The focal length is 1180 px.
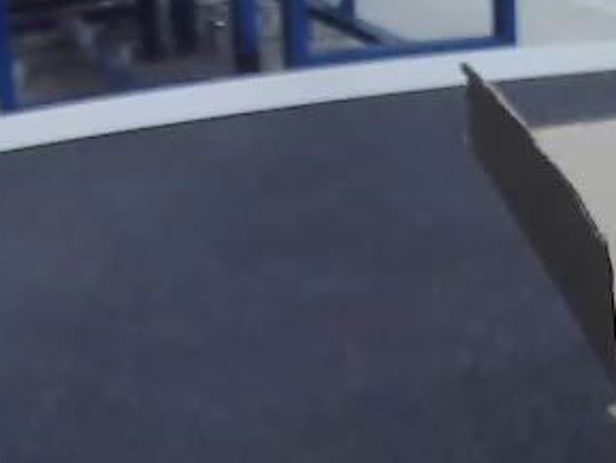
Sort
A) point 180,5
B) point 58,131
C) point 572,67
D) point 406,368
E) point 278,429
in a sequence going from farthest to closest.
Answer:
point 180,5 > point 572,67 > point 58,131 > point 406,368 > point 278,429

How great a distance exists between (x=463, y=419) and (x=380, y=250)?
0.667ft

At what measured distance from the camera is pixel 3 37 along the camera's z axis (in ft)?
11.094

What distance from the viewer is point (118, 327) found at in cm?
63.1

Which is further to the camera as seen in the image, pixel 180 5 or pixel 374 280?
pixel 180 5

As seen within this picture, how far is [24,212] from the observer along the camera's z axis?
80.7 cm

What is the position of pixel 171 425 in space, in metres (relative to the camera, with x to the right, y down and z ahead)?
(-0.062, 0.089, 0.534)

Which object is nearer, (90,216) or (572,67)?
(90,216)

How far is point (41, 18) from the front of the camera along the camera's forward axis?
4976 mm

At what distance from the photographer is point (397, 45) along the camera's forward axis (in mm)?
3898

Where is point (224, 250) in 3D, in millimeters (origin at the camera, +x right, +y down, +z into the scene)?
(-51, 12, 723)

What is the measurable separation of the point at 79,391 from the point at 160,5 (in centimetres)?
452.2

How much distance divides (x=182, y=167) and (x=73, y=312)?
0.838ft

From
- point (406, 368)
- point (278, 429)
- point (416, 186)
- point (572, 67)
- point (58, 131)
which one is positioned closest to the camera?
point (278, 429)

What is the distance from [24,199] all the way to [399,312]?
1.074ft

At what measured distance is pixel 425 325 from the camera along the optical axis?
622 millimetres

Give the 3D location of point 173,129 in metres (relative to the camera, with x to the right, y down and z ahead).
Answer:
(-0.111, -0.086, 0.979)

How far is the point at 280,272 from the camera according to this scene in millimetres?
692

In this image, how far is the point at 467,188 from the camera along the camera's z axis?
0.816 meters

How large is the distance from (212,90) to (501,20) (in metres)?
2.833

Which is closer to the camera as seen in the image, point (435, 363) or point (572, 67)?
point (435, 363)

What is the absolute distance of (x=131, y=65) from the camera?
15.047 feet

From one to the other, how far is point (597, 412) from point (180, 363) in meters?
0.211
